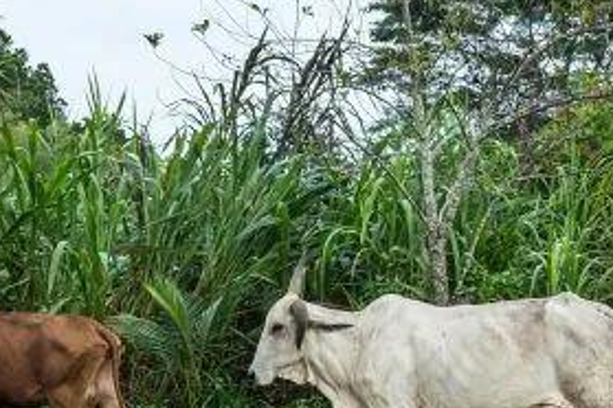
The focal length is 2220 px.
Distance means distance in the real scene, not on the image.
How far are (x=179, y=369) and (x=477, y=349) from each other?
12.6ft

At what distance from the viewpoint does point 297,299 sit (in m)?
11.6

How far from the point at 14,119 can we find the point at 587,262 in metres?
4.11

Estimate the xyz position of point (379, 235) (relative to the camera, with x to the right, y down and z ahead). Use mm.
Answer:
(496, 218, 15194)

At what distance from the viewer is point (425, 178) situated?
558 inches

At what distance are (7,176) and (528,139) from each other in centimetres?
421

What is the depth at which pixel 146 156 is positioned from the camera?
1552 centimetres

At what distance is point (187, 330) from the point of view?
47.0ft

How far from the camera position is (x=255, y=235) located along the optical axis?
15.2m

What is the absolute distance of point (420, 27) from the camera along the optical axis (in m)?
28.1

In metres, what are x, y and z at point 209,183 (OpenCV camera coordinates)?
(-0.65, -0.14, 15.00)

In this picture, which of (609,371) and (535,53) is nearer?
(609,371)

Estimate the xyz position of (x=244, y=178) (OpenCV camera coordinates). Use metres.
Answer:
(-0.42, -0.17, 15.14)

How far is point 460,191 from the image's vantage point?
47.6 ft

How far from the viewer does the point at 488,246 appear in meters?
15.3

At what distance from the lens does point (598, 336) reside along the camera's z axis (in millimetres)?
11048

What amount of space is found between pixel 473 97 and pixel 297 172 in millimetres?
4177

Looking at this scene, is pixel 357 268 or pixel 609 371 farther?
pixel 357 268

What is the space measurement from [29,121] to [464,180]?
301 centimetres

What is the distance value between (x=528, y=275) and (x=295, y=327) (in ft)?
11.5

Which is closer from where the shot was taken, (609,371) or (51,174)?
(609,371)
